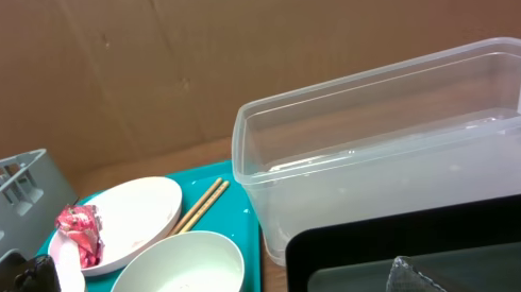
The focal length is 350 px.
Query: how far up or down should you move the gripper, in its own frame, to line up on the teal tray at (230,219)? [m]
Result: down 0.183
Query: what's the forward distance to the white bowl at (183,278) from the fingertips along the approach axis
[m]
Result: 0.184
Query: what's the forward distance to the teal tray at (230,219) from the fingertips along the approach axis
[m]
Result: 0.277
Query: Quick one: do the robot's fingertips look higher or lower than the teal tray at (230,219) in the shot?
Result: lower
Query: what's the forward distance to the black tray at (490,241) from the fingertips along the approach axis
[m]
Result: 0.148
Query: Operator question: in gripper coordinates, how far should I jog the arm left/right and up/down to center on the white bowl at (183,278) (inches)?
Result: left 1.5 and down 7.4
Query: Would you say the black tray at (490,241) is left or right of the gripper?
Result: right
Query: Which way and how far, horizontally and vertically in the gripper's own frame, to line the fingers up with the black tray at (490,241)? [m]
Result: right 0.215 and down 0.111
